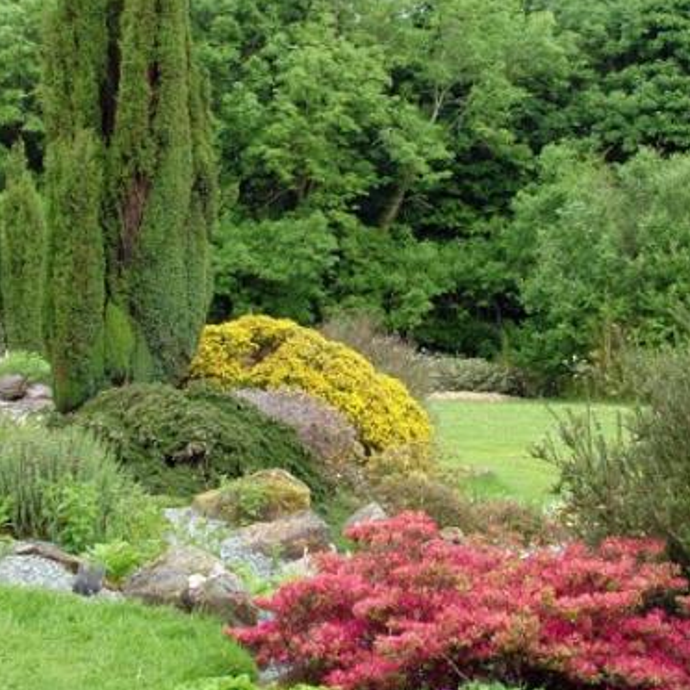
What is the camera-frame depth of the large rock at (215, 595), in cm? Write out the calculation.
Opposite edges: (185, 587), (257, 615)
Real span across the line of sight: about 36.2 cm
Span in the image = sqrt((257 - 185)^2 + (615 - 587)^2) = 77 px
Focal length: about 1220 px
Distance from the camera = focal length * real span / span in the image = 1220 * 36.2 / 77 = 573.6 cm
